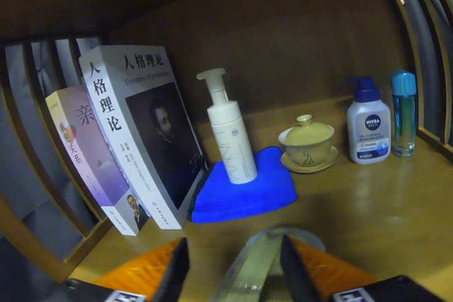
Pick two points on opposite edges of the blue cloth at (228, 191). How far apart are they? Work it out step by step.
Real span ≈ 13.0 cm
Opposite edges: (195, 202), (289, 172)
Span in pixels = sqrt((289 - 195)^2 + (202 - 172)^2) = 99 px
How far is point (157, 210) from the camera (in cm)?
25.8
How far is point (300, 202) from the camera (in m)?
0.265
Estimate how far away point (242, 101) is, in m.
0.370
